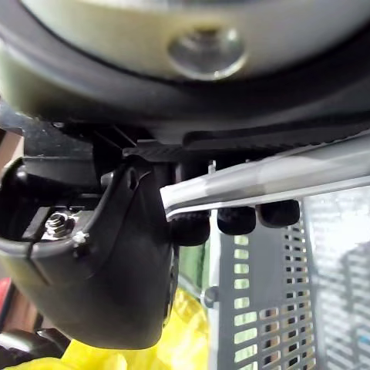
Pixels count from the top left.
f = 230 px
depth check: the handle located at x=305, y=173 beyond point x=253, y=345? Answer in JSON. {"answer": false}
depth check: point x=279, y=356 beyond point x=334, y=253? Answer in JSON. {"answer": false}
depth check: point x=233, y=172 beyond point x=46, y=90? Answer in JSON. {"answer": true}
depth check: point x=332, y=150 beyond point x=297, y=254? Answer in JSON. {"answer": false}
